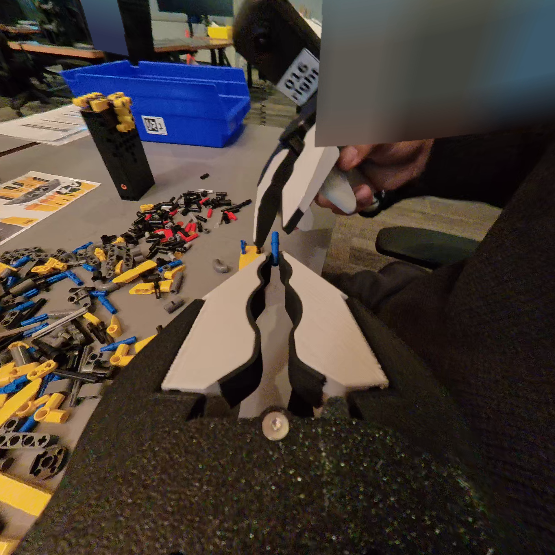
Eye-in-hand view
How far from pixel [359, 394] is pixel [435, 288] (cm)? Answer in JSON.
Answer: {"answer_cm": 19.1}
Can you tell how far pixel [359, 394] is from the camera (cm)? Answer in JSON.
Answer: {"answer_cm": 6.3}
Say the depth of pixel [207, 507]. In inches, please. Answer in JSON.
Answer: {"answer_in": 1.6}
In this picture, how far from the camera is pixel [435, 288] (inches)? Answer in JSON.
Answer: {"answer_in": 8.3}
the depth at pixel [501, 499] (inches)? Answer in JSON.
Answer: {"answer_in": 4.0}
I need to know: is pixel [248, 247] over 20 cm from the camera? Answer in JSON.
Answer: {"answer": true}
